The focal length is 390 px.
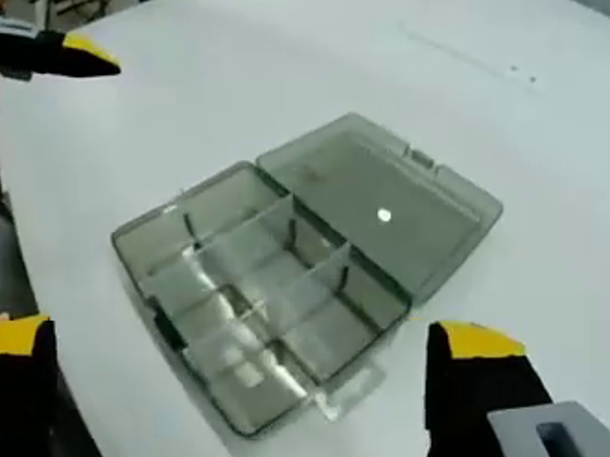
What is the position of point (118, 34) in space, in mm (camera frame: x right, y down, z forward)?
(-333, -345, 579)

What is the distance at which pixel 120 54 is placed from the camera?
0.519m

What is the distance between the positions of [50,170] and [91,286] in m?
0.170

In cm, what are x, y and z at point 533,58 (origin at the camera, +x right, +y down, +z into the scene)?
(36.4, -23.5, 48.4)

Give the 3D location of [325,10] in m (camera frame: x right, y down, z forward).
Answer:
(0.045, -0.369, 0.592)

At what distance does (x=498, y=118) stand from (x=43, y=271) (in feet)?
1.566

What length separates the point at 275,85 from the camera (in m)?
0.436

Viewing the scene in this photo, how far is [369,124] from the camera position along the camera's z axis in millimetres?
336

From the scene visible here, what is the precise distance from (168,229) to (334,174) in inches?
5.26

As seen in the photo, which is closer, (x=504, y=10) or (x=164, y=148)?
(x=164, y=148)

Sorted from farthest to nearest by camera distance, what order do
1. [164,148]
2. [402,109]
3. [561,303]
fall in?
[402,109], [164,148], [561,303]

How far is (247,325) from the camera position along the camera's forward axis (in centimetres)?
24.8

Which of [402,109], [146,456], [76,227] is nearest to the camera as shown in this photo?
[146,456]

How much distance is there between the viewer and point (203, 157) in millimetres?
357

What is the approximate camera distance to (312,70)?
1.501 ft

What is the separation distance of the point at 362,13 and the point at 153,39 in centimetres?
35.7

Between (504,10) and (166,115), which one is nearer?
(166,115)

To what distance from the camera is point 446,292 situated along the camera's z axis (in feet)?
0.874

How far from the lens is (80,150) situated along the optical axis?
1.205ft

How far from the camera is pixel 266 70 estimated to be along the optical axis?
45.9 cm

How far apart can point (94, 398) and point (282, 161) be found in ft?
0.741

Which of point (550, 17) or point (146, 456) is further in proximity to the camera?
point (550, 17)

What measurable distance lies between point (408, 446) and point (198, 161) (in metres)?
0.298
